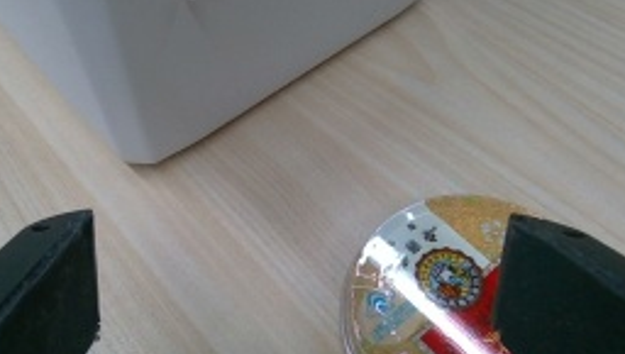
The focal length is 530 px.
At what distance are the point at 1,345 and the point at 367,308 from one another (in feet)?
0.316

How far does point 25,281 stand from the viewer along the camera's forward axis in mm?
66

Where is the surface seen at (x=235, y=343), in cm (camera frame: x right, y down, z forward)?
(-2.3, 4.9, 15.3)

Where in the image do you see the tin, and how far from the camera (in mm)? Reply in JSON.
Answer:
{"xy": [435, 323], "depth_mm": 139}

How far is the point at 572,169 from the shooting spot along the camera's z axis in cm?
20.0

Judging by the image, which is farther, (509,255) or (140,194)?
(140,194)

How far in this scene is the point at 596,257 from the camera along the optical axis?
8.3cm

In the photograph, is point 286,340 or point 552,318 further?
point 286,340

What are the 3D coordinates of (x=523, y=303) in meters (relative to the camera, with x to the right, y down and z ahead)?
(0.035, 0.022, 0.094)

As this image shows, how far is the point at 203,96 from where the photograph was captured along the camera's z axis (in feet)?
0.556

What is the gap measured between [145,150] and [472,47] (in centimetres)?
14.1

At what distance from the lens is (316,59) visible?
0.682ft

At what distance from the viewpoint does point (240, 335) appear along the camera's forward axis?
15.5cm

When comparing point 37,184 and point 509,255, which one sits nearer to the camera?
point 509,255

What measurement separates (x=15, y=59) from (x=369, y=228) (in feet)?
0.519

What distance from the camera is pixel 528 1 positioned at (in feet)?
0.818

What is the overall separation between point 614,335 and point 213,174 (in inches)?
5.32

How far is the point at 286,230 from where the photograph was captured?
0.176 meters
